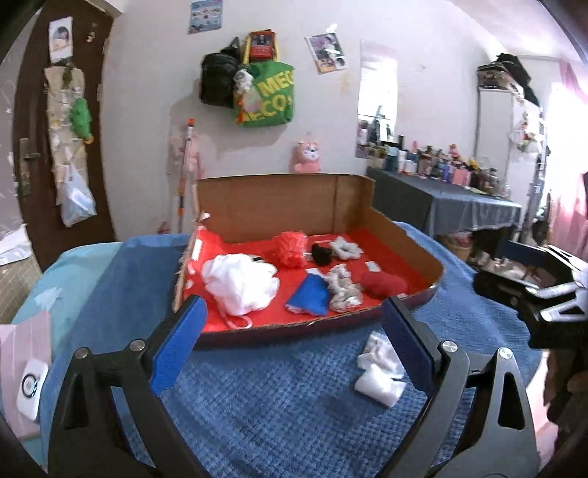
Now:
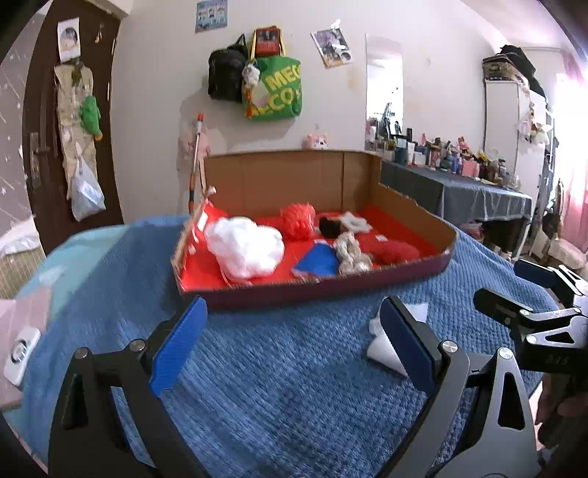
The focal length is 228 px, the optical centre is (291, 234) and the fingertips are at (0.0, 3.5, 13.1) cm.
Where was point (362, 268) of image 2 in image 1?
[353, 303]
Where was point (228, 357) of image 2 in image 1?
[232, 391]
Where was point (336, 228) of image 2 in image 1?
[327, 255]
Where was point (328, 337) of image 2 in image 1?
[320, 371]
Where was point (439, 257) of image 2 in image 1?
[426, 291]
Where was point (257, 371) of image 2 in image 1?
[259, 404]
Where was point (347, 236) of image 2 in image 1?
[338, 269]
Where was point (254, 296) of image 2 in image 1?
[251, 334]
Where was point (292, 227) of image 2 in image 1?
[285, 257]
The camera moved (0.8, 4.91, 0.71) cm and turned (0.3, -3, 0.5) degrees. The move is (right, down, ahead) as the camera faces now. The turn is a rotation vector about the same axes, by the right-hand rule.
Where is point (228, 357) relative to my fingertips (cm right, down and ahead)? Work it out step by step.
Match in image 1: (232, 391)
Lens distortion: too large to triangulate
Estimated depth ≈ 17.7 cm
Right of the camera ≈ -5.7 cm
Down from the camera ≈ 11.0 cm
Offset = (right, down, depth) - fingertips = (-5.7, 11.0, 17.7) - (0.0, 3.5, 13.1) = (-5.7, 7.5, 4.6) cm
Is that point where the fingertips would close? no
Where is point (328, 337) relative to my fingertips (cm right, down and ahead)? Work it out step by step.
Match in image 1: (320, 371)
Lens distortion: too large to triangulate
Estimated depth ≈ 20.2 cm
Right of the camera ≈ 3.5 cm
Down from the camera ≈ 9.9 cm
Offset = (right, down, depth) - fingertips = (3.5, 9.9, 20.2) - (0.0, 3.5, 13.1) = (3.5, 6.4, 7.1) cm
Is that point where the fingertips would close? no
